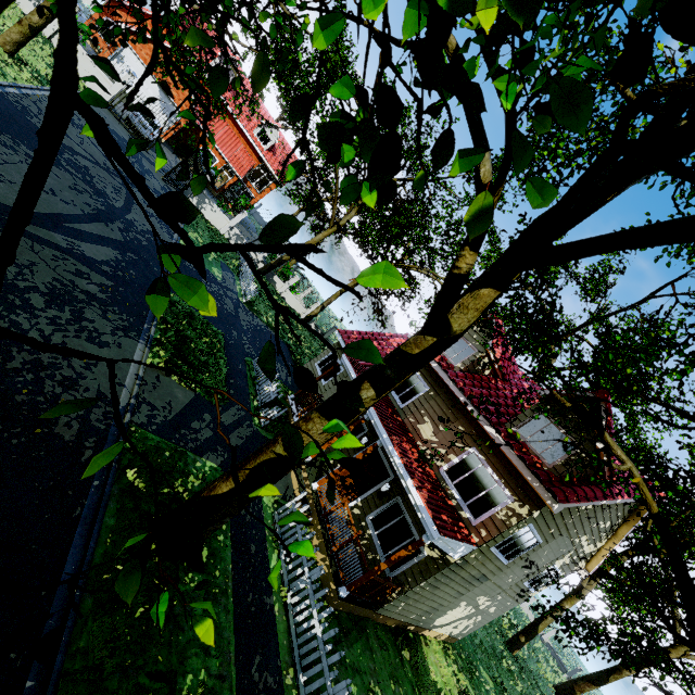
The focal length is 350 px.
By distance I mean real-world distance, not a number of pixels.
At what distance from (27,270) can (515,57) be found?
9.49 metres

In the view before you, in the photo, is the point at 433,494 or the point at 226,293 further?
the point at 226,293

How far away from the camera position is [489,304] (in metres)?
6.40

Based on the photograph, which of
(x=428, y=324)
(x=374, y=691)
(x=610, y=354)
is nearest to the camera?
(x=428, y=324)

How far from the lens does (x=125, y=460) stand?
21.7ft

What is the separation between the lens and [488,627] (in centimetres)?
2131

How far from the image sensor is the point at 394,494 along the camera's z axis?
38.9 feet

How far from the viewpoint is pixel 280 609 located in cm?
752

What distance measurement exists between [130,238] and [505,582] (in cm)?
1825

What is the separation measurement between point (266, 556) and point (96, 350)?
6.12 m

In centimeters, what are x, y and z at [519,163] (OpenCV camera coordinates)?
(60, -65, 122)

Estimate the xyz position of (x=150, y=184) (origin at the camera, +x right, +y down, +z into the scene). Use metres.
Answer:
(-10.69, -8.86, 18.84)

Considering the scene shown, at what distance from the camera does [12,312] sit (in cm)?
646

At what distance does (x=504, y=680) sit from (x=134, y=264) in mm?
25793

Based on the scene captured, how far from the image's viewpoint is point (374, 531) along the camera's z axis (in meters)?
11.5

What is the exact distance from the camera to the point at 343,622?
9.02m

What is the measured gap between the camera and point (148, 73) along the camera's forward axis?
69.6 inches

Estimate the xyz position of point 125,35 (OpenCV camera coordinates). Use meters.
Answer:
(-4.16, -5.84, 6.50)

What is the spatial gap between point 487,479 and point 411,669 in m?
6.18

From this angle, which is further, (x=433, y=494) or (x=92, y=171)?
(x=92, y=171)

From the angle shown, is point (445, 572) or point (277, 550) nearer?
point (277, 550)

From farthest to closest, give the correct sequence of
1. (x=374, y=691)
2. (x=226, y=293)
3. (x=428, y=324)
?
(x=226, y=293)
(x=374, y=691)
(x=428, y=324)

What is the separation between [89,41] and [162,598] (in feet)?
135
